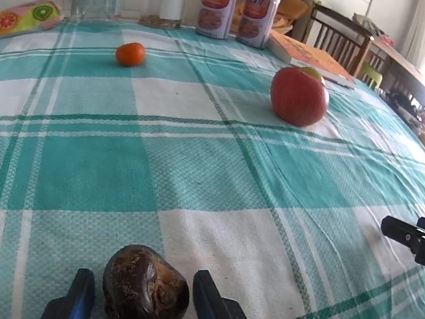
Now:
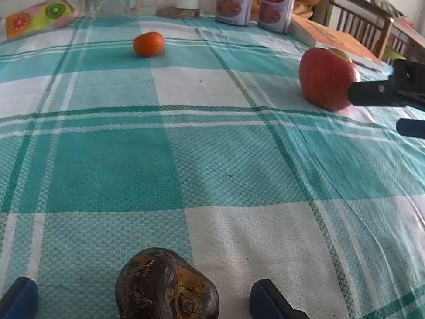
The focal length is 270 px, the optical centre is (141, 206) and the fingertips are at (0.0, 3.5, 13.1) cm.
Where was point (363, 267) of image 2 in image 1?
[319, 268]
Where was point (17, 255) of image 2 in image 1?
[7, 247]
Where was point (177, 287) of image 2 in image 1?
[156, 281]
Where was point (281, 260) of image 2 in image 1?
[243, 258]
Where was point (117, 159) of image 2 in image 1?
[98, 163]
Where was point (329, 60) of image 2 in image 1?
[299, 80]
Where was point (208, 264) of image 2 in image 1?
[178, 260]
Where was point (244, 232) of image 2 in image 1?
[210, 232]
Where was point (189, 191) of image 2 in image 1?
[162, 196]
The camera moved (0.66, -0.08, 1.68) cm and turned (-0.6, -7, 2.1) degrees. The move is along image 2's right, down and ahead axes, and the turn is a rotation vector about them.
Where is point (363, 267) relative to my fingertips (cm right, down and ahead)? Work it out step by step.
Same point in image 1: (319, 268)
Lens distortion: too large to triangulate
Depth by eye ~ 11.2 cm
Right of the camera ~ 12.6 cm
Down from the camera ~ 3.5 cm
Offset = (right, down, depth) - fingertips = (12.6, 3.5, 11.2) - (0.0, 3.5, 13.1) = (12.6, 0.0, -1.9) cm
Between the fingers? no
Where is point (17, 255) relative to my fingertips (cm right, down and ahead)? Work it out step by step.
Same point in image 1: (7, 247)
Lens distortion: too large to triangulate
Depth by eye ~ 12.3 cm
Right of the camera ~ -6.2 cm
Down from the camera ~ 2.4 cm
Offset = (right, down, depth) - fingertips = (-6.2, 2.4, 12.3) - (0.0, 3.5, 13.1) = (-6.2, -1.1, -0.8) cm
Between the fingers? no
